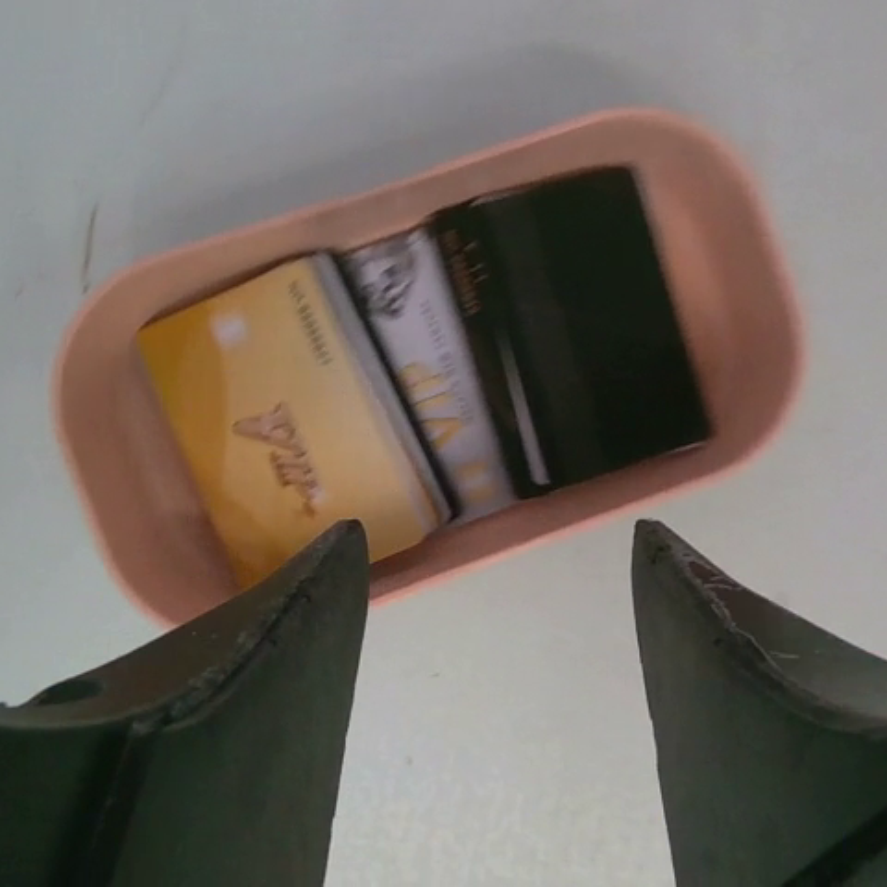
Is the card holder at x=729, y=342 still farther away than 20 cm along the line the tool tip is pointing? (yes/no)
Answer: no
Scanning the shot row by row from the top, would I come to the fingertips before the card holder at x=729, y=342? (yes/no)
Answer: no
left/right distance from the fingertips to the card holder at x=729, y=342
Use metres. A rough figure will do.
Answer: right: 0.07 m
